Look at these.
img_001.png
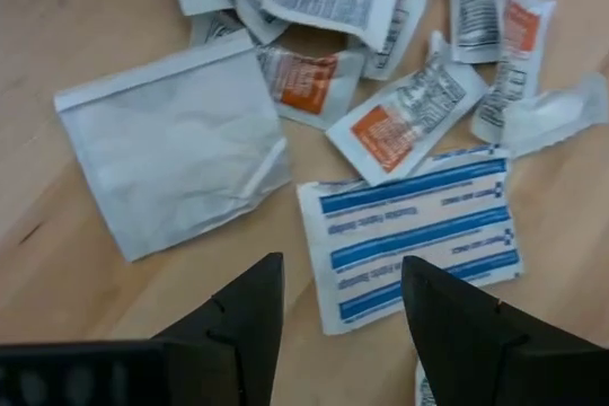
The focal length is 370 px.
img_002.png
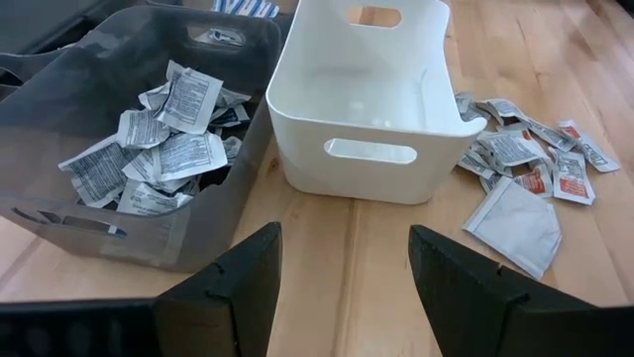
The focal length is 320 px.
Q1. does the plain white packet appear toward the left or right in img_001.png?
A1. Left

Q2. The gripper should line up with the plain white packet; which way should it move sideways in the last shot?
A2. Right

